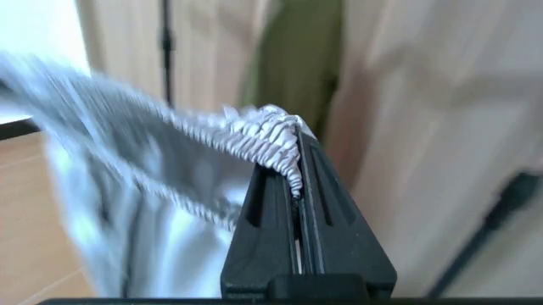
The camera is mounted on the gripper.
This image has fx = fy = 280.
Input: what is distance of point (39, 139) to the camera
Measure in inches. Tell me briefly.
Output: Seen from the camera, point (39, 139) lies at a depth of 44.1 inches.
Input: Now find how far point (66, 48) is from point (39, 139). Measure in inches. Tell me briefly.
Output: In the real scene, point (39, 139) and point (66, 48) are separated by 19.8 inches, point to point.
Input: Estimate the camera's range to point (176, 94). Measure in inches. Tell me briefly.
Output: Point (176, 94) lies at roughly 30.6 inches from the camera.
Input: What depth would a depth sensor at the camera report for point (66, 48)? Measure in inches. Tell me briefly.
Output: Point (66, 48) has a depth from the camera of 33.1 inches.
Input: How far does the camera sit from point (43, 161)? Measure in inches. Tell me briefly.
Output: Seen from the camera, point (43, 161) lies at a depth of 47.1 inches.
